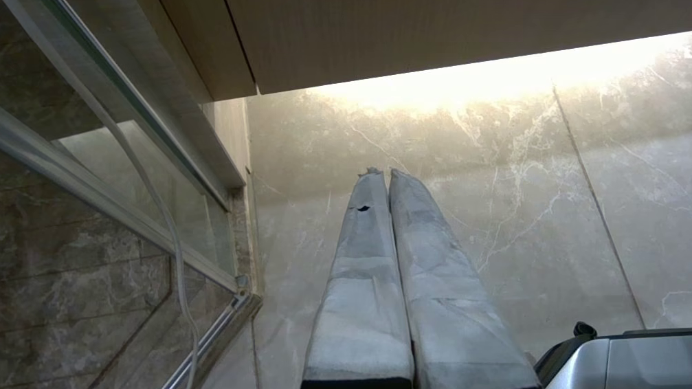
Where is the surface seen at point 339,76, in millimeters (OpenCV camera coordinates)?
(-9, -141, 530)

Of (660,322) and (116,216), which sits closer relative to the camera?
(116,216)

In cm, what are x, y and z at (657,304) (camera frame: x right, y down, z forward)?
(44.3, 15.6, 60.9)

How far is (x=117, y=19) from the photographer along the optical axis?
354 millimetres

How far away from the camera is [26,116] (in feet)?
0.771

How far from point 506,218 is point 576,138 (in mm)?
186

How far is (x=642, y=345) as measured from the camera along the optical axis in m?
0.403

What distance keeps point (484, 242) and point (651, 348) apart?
0.274 meters

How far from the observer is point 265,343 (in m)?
0.609

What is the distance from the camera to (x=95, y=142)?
30.4 centimetres

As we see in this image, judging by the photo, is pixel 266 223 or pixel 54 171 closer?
pixel 54 171

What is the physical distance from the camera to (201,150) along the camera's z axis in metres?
0.546

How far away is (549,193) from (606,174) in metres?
0.098

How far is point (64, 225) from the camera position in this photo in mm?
658

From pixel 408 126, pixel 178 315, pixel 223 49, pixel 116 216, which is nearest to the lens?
pixel 116 216

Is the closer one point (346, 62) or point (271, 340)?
point (346, 62)

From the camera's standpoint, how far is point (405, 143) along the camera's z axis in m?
0.723

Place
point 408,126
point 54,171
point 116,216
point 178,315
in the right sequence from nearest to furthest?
point 54,171 < point 116,216 < point 178,315 < point 408,126

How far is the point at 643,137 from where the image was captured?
0.703 meters

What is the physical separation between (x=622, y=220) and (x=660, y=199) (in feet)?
0.235

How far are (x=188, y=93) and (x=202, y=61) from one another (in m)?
0.049

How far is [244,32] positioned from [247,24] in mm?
12

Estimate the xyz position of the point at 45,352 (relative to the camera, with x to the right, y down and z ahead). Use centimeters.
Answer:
(-41.2, 21.6, 58.5)
